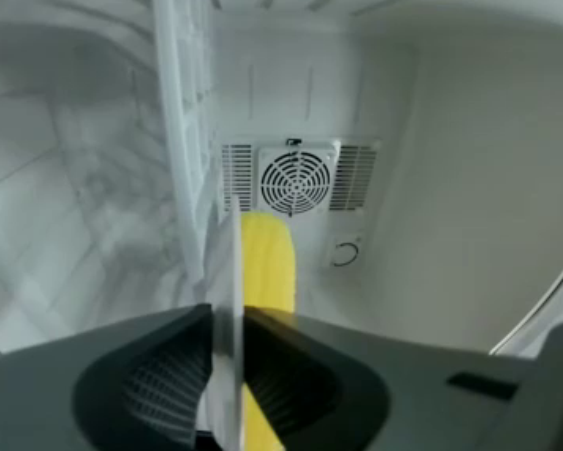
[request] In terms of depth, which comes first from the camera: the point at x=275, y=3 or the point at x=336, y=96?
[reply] The point at x=275, y=3
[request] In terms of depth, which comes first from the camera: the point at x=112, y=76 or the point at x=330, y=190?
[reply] The point at x=112, y=76
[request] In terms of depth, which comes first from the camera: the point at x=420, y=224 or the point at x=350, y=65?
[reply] The point at x=350, y=65
